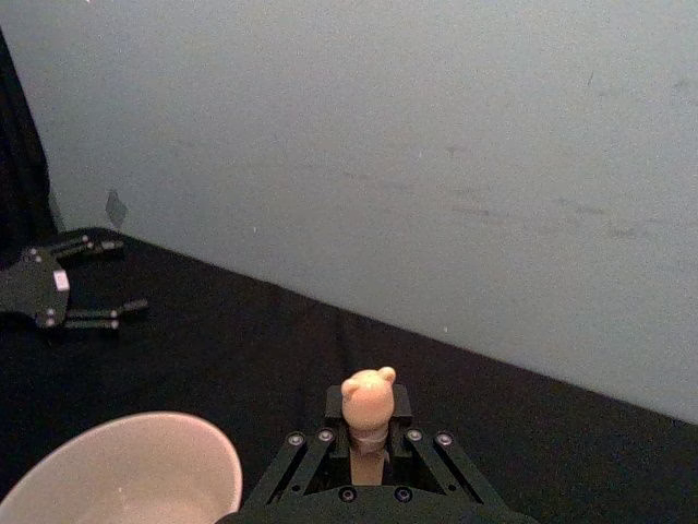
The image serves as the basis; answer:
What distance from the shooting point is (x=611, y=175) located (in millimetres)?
361

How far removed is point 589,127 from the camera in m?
0.357

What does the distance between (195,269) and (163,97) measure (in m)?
0.250

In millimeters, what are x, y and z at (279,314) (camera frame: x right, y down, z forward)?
(-84, 67, 543)

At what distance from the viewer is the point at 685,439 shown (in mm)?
375

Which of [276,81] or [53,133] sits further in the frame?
[53,133]

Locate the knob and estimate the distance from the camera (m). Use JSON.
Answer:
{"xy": [368, 400], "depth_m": 0.138}

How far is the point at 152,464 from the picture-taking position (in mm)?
298

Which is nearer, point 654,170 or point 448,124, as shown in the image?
point 654,170

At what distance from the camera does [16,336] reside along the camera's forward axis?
495mm

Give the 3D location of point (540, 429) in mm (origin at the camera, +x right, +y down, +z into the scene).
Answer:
(174, 150, 382)

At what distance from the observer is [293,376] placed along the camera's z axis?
441 mm

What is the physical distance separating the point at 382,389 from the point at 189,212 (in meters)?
0.595

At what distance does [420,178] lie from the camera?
17.76 inches

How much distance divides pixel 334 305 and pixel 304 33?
326 millimetres

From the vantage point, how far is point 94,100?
684mm

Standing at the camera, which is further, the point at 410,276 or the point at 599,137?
the point at 410,276

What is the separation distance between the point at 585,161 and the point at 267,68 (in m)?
0.352
